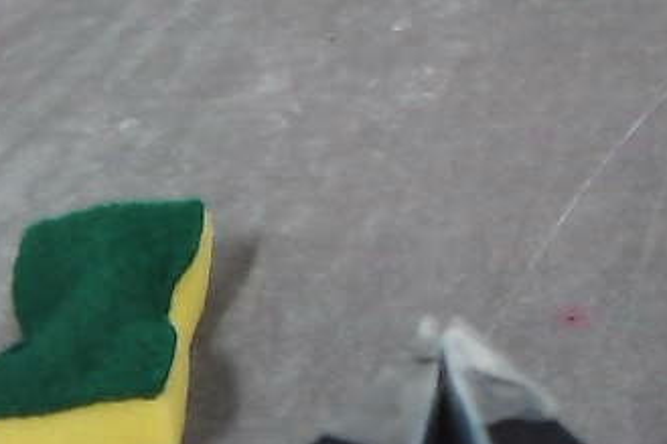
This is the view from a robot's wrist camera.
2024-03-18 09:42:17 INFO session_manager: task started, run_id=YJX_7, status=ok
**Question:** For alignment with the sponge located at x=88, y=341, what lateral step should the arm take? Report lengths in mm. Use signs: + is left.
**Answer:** +108

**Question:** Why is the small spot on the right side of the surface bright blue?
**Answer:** It is red, not blue.

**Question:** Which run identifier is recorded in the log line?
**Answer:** The recorded run identifier is YJX_7.

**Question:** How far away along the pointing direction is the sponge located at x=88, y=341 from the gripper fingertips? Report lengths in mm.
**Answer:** 126

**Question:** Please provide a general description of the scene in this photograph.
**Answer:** The photograph shows a plain grey surface with some faint marks and a small red spot. A green and yellow sponge lies at the left, partly cut off by the frame. The tip of what appears to be the gripper is visible at the bottom edge.

